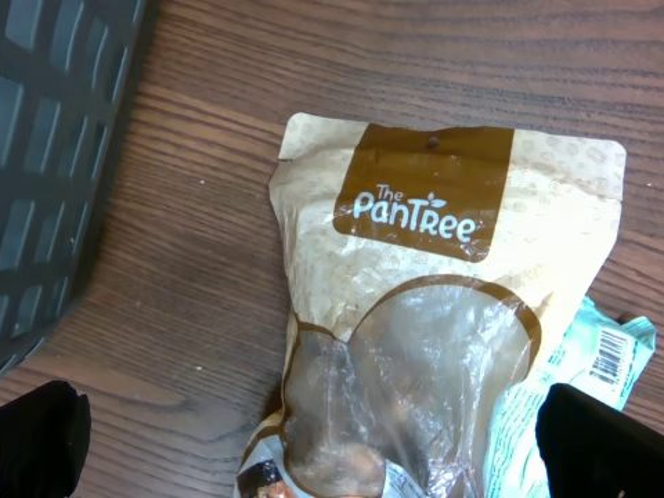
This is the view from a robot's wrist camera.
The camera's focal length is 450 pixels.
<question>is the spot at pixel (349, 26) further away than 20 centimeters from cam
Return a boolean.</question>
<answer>True</answer>
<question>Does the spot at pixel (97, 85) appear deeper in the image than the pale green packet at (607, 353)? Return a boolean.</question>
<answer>False</answer>
